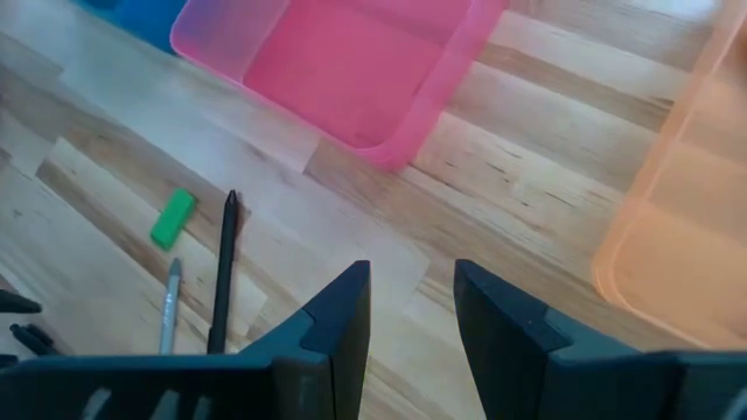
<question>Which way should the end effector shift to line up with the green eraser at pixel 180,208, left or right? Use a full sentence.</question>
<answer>To reach the green eraser at pixel 180,208, the hand has to go left.</answer>
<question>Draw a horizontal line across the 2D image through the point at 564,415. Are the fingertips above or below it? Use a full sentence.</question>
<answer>In the 2D image, the fingertips are above the point at 564,415.</answer>
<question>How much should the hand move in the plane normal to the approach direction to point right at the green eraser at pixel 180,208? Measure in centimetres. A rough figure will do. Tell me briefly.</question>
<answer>The gripper should go 17 centimetres left and 5 centimetres down.</answer>
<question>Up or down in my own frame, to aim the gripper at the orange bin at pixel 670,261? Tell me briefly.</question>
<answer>Move the gripper down.</answer>
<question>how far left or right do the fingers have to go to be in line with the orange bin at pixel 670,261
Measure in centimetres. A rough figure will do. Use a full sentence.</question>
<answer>Centering the tool tip on the orange bin at pixel 670,261 calls for a sideways translation of 16 centimetres right.</answer>
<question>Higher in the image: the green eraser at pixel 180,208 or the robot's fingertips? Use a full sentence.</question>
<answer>In the image, the green eraser at pixel 180,208 appears higher than the robot's fingertips.</answer>
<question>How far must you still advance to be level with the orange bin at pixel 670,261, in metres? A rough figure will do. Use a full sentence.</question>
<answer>Moving straight along its axis, the tool tip reaches the level of the orange bin at pixel 670,261 after 0.10 metres.</answer>
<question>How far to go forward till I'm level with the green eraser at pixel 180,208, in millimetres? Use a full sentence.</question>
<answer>In the pointing direction, the distance still to close between the jaws and the green eraser at pixel 180,208 is 189 millimetres.</answer>
